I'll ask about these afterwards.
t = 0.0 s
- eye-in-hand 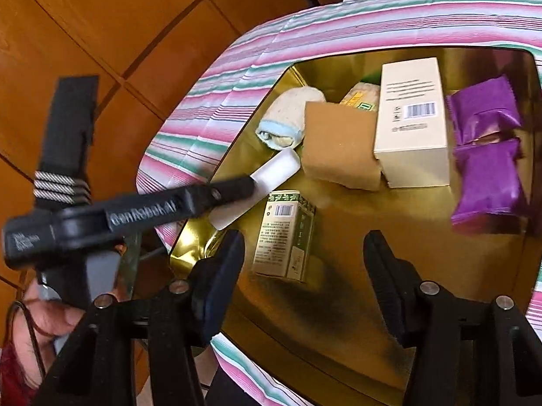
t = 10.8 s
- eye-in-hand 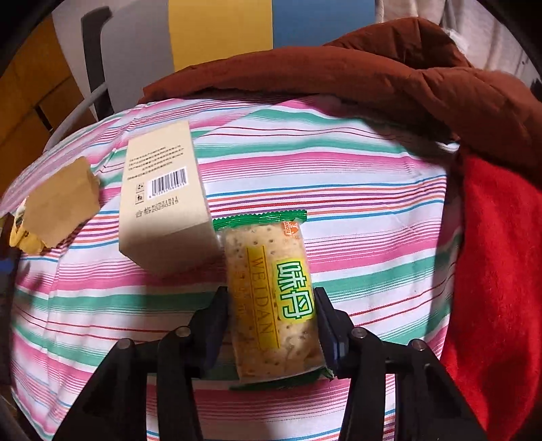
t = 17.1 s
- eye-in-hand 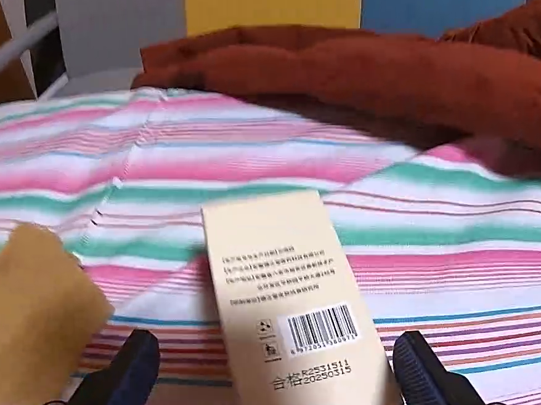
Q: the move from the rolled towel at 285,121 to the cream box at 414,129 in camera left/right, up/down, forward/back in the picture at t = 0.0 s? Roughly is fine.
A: right: 9 centimeters / down: 2 centimeters / back: 10 centimeters
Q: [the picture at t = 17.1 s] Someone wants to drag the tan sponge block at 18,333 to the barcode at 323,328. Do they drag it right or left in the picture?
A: right
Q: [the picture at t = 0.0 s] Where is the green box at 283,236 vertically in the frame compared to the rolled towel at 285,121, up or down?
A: down
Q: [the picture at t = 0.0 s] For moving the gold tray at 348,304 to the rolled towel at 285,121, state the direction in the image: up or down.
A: up
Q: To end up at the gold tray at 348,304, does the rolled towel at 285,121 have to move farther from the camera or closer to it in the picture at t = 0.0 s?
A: closer
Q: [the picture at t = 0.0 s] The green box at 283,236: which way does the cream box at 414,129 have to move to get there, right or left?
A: left
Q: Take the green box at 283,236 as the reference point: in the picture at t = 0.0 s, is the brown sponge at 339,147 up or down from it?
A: up
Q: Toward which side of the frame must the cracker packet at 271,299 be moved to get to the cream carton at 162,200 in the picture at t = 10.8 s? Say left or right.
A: left
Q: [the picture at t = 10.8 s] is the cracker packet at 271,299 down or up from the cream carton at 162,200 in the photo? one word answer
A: down
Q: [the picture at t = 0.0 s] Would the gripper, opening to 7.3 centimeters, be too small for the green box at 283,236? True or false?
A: false
